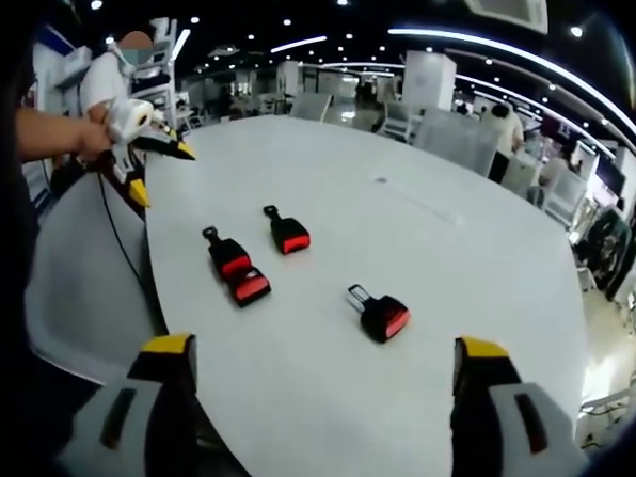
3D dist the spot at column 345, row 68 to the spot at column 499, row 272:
7.056 meters.
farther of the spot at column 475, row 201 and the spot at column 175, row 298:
The spot at column 475, row 201.
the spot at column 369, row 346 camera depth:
0.243 meters.
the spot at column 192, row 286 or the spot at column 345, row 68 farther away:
The spot at column 345, row 68.
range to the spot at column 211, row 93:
4.966 meters.
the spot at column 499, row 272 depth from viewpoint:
0.343 meters.
